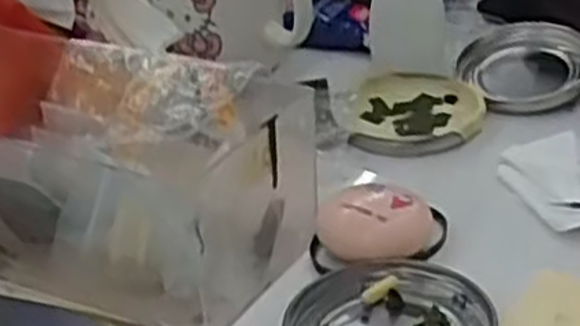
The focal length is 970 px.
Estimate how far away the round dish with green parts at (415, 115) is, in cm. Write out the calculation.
Edges: (343, 115), (486, 115)
Real size ≈ 7.6 cm
Size in the image = 486 − 343 = 143 px
Depth = focal length × real size / size in the image = 970 × 7.6 / 143 = 51.6 cm
